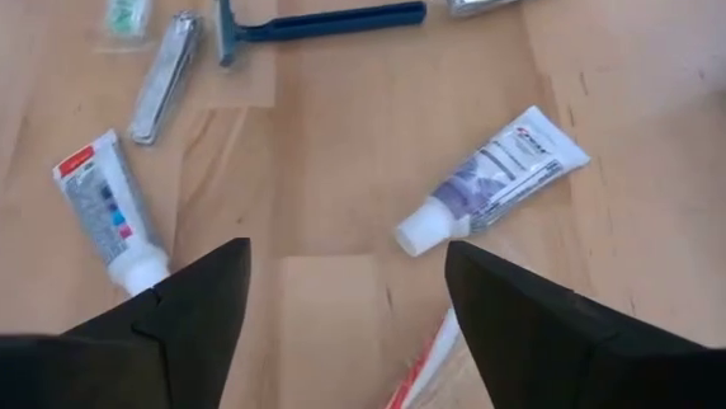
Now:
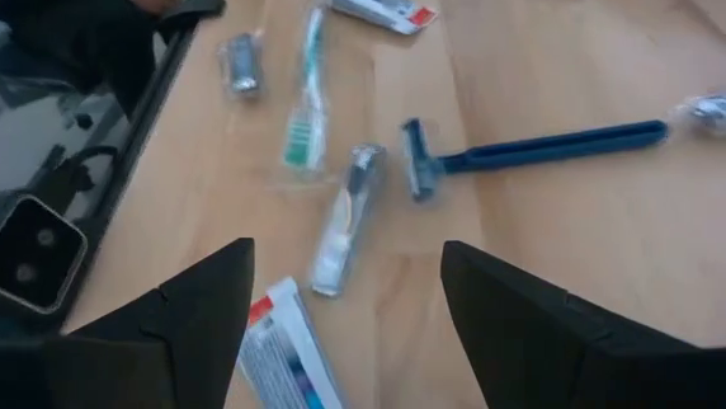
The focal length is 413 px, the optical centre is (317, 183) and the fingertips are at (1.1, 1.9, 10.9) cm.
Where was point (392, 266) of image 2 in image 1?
[200, 119]
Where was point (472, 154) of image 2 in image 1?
[274, 25]
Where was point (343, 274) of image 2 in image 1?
[157, 127]
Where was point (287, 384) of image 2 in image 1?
[98, 206]
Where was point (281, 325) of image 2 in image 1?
[99, 167]
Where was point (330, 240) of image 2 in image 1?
[148, 98]
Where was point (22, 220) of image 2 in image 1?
out of view
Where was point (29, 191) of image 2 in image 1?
out of view
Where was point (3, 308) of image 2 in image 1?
out of view
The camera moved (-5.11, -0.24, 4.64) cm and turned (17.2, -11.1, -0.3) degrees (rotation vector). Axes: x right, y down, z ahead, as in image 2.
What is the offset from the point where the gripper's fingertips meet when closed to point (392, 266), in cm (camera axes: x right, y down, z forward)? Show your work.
Match in image 1: (200, 119)
Lens distortion: small
Without the rotation = (200, 119) rotated by (-17.2, 11.1, 0.3) degrees = (284, 244)
Parallax in x = 284 - 392 = -108 px
Pixels from centre = 284 - 317 = -33 px
Depth = (focal length · move right - pixels from centre · move ahead) / parallax = (413 · (-5.11) - (-33) · 4.64) / (-108) = (-2110.43 - (-153.12)) / (-108) = -1957.31 / (-108) = 18.1 cm
Right of the camera = (x - centre x) · depth / focal length = (392 - 317) · 18.1 / 413 = 3.3 cm
Down from the camera = (y - centre y) · depth / focal length = (266 - 183) · 18.1 / 413 = 3.6 cm
From the fingertips = (right, down, depth) - fingertips = (3.3, 3.6, 18.1) - (1.1, 1.9, 10.9) = (2.2, 1.7, 7.2) cm
Between the fingers? no
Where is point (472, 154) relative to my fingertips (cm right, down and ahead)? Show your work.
Match in image 1: (274, 25)
Lens distortion: small
Without the rotation = (274, 25) rotated by (-17.2, 11.1, 0.3) degrees = (356, 156)
Parallax in x = 356 - 472 = -116 px
Pixels from centre = 356 - 317 = 39 px
Depth = (focal length · move right - pixels from centre · move ahead) / parallax = (413 · (-5.11) - 39 · 4.64) / (-116) = (-2110.43 - 180.96) / (-116) = -2291.39 / (-116) = 19.8 cm
Right of the camera = (x - centre x) · depth / focal length = (472 - 317) · 19.8 / 413 = 7.4 cm
Down from the camera = (y - centre y) · depth / focal length = (154 - 183) · 19.8 / 413 = -1.4 cm
From the fingertips = (right, down, depth) - fingertips = (7.4, -1.4, 19.8) - (1.1, 1.9, 10.9) = (6.3, -3.3, 8.9) cm
Between the fingers? no
